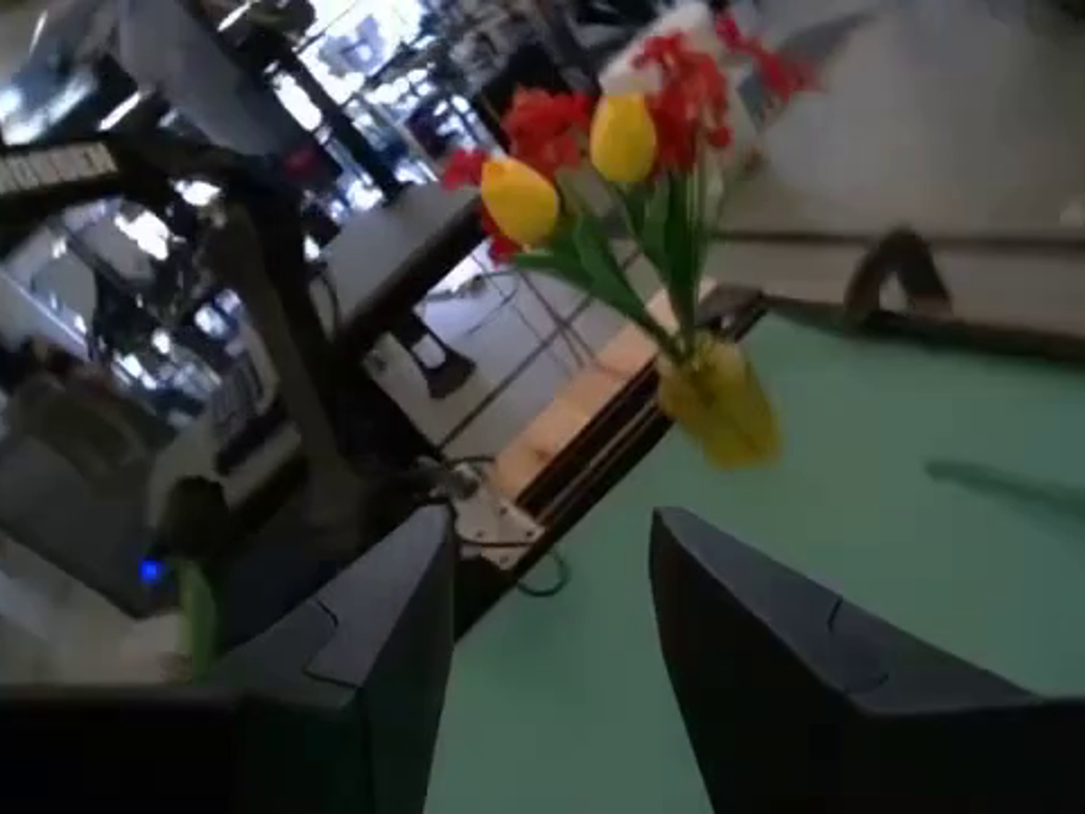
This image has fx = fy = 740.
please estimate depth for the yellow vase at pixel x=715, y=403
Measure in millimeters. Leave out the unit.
533
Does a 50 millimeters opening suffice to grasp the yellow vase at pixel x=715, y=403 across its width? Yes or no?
No
